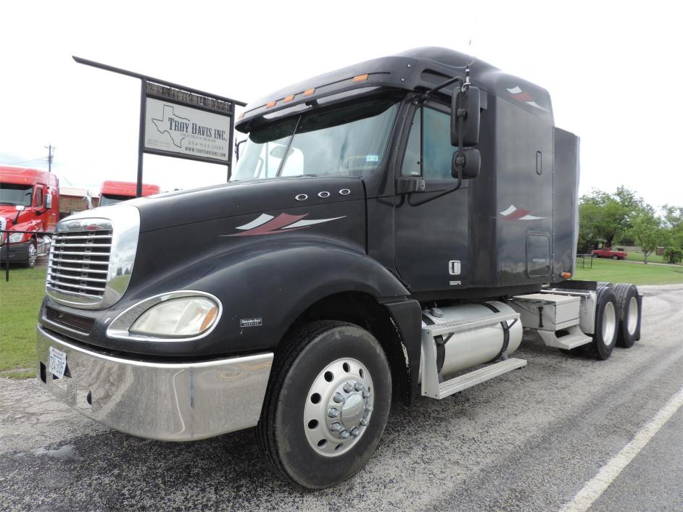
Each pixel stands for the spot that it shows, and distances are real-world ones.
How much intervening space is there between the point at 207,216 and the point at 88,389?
1113 mm

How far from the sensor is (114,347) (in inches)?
91.8

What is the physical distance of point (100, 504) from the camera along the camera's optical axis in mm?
2539

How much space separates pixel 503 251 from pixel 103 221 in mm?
3472

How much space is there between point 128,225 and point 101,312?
495 mm

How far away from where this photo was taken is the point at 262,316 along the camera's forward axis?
244 cm

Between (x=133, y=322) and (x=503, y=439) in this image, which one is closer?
(x=133, y=322)

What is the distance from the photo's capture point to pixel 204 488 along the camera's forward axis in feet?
9.00

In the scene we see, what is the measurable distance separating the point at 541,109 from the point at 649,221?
64225 millimetres

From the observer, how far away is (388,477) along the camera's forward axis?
2.93 meters

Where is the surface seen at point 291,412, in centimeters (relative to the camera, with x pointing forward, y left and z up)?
(254, 28, -87)

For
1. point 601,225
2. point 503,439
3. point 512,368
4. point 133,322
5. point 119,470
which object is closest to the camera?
point 133,322

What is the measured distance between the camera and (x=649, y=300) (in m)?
14.3

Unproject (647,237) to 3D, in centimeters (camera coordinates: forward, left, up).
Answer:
(5303, -3533, 217)

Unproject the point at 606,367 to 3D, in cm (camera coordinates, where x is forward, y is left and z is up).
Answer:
(595, -343, -144)

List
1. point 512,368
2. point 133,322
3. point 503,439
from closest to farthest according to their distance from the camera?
point 133,322 → point 503,439 → point 512,368

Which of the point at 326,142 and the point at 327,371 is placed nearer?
the point at 327,371

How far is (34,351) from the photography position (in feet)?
18.0

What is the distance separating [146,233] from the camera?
2.50 m

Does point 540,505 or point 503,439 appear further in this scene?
point 503,439

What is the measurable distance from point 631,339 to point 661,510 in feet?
17.3

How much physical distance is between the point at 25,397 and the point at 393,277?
11.6 feet

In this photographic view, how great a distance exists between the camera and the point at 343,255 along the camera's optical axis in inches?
114
